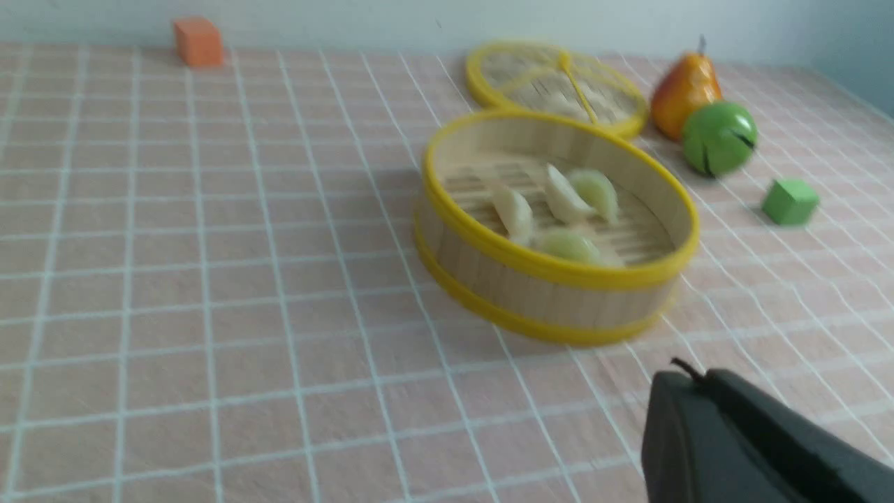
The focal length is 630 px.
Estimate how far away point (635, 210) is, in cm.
52.5
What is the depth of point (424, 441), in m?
0.367
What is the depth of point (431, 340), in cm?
42.6
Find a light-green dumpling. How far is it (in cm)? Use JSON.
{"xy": [563, 243], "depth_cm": 45.3}
